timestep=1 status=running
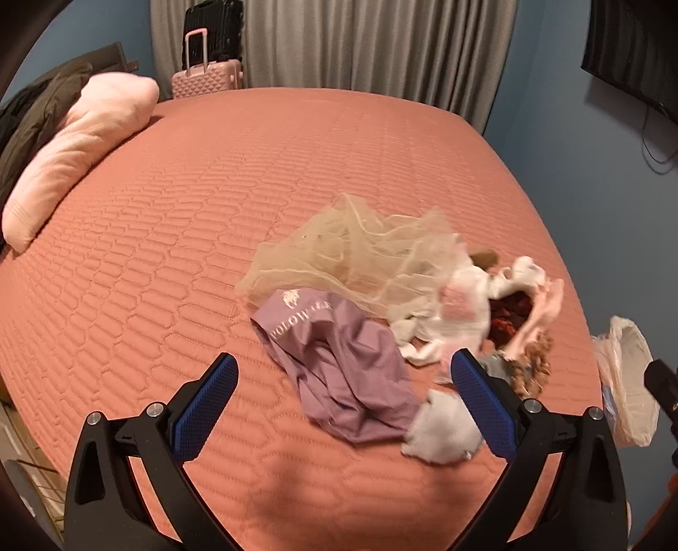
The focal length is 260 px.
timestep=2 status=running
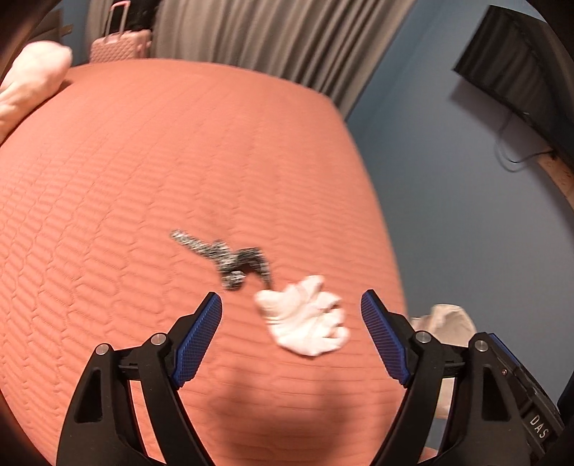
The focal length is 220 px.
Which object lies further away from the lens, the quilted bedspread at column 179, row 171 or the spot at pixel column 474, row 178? spot at pixel column 474, row 178
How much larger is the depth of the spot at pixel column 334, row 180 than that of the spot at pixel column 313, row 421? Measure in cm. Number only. 29.2
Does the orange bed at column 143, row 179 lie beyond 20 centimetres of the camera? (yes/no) Yes
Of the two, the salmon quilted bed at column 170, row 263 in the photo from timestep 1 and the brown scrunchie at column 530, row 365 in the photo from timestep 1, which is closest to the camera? brown scrunchie
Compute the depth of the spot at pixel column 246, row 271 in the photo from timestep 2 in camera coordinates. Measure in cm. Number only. 27.1
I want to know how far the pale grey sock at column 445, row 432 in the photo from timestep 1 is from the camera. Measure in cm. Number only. 14.1
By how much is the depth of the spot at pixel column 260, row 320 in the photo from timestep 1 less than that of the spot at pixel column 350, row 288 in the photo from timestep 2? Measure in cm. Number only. 13.7
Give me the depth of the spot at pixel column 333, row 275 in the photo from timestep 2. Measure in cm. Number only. 31.4
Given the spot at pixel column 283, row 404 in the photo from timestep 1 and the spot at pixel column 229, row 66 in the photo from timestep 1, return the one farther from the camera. spot at pixel column 229, row 66 in the photo from timestep 1
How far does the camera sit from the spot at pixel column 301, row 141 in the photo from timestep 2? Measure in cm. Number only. 53.6
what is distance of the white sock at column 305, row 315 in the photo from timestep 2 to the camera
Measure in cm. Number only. 24.9
